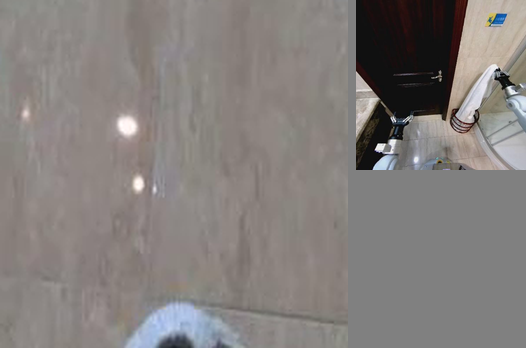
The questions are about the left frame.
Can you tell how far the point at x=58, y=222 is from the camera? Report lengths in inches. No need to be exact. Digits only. 14
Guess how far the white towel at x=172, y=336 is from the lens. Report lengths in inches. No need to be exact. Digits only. 8
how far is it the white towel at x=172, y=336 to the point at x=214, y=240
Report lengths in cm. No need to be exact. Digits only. 15
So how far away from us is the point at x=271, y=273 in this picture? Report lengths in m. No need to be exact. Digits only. 0.34
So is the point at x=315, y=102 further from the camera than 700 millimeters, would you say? No
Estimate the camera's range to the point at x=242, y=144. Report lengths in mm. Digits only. 355
